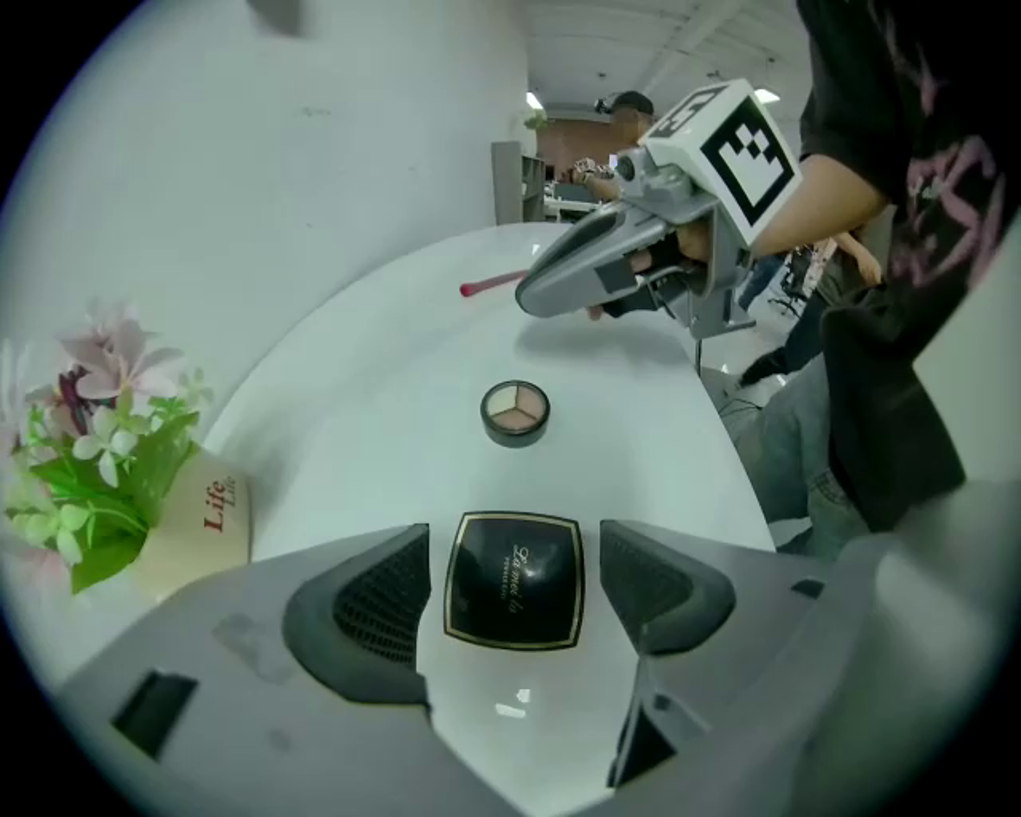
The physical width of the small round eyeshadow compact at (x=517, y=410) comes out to 2 inches.
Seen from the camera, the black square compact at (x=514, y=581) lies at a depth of 4 inches.
